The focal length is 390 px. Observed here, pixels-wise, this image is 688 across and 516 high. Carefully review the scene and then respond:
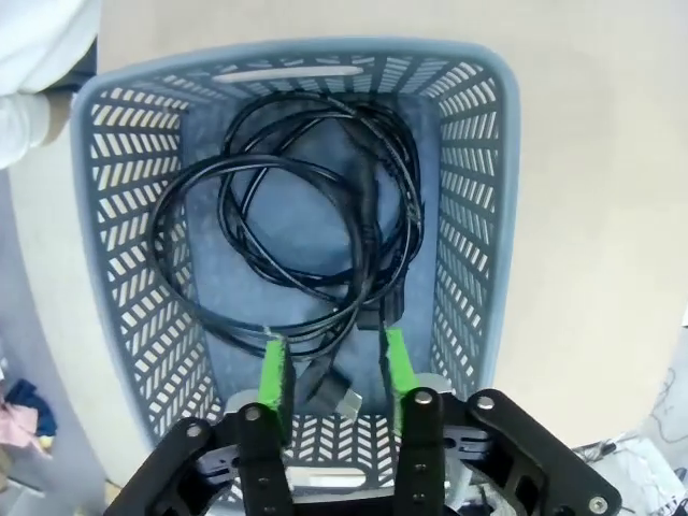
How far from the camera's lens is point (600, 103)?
26.3 cm

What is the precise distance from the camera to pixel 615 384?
0.356 m

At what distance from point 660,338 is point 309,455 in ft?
1.318

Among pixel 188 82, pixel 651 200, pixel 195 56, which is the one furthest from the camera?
pixel 651 200

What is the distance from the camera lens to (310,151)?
0.285m

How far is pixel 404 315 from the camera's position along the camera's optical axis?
32.9 cm

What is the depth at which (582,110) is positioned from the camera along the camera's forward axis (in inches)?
10.50

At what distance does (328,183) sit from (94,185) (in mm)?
153

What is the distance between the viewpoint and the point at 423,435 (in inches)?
3.58

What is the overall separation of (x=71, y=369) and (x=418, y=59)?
201.9 centimetres

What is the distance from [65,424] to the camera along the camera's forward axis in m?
1.680

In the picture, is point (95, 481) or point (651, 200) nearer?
point (651, 200)

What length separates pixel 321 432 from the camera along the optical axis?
334 millimetres

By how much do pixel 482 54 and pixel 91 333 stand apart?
177.6cm

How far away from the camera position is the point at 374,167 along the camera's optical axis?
284 millimetres

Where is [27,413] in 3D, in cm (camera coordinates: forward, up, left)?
(154.8, -84.5, 180.5)

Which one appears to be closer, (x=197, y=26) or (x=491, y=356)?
(x=491, y=356)

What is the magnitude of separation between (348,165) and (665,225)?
1.051ft

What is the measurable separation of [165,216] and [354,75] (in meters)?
0.166

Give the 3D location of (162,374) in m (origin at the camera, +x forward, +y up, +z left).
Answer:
(0.256, -0.081, 0.134)

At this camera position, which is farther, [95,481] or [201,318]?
[95,481]

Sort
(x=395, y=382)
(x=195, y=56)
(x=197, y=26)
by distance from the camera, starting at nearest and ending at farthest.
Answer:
(x=395, y=382) < (x=195, y=56) < (x=197, y=26)

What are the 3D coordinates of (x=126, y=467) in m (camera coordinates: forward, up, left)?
(1.744, -1.148, 1.244)
